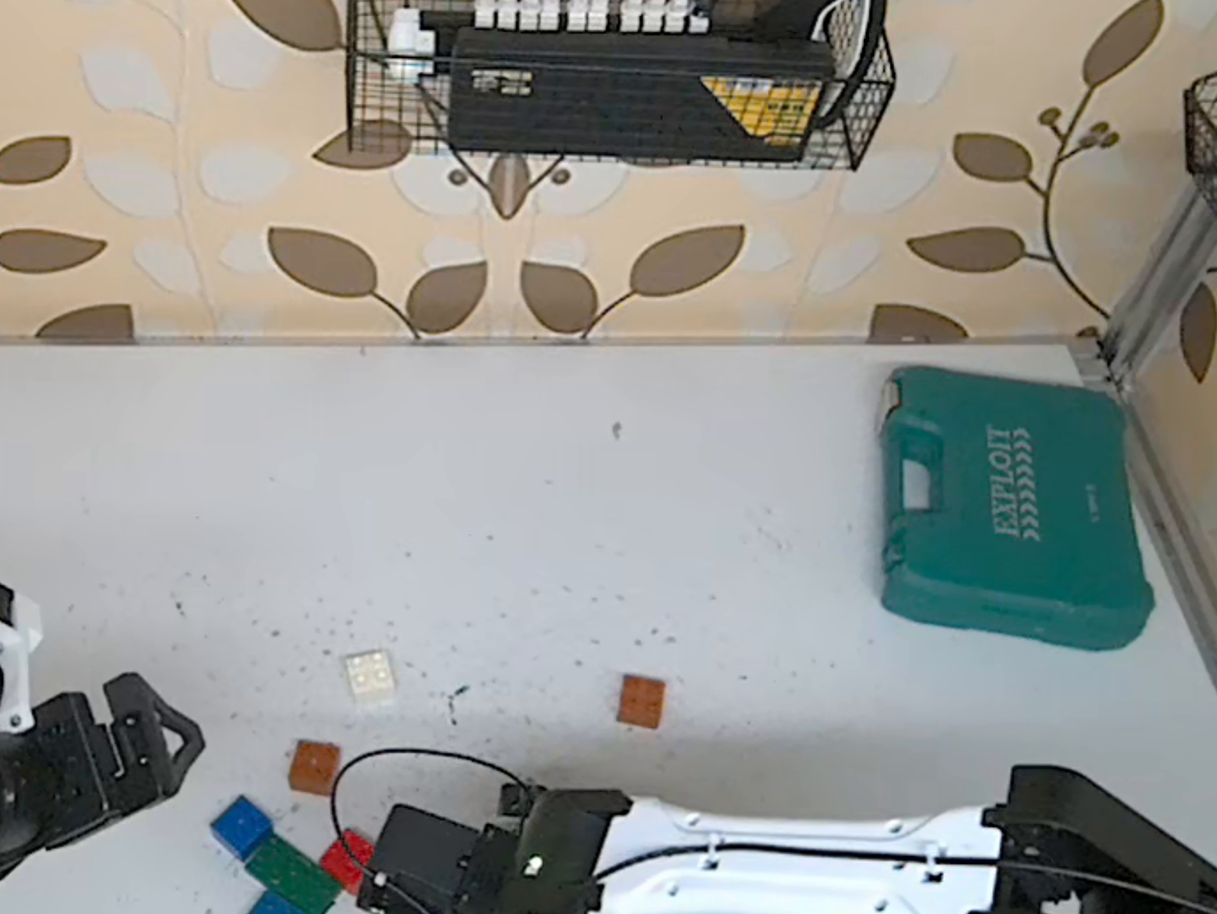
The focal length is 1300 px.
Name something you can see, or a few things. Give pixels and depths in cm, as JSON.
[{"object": "blue lego brick", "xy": [241, 824], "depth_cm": 91.5}, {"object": "green tool case", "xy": [1012, 502], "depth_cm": 104.3}, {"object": "black box in basket", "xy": [778, 57], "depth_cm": 83.6}, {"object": "dark green lego brick", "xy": [295, 877], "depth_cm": 89.8}]
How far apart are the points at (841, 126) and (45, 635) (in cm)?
64.3
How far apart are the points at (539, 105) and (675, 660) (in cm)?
44.0
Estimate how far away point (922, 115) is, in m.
1.06
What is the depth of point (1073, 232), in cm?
116.3
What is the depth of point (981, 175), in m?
1.12
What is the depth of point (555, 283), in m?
1.21
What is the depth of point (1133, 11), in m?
0.99
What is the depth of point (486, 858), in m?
0.67
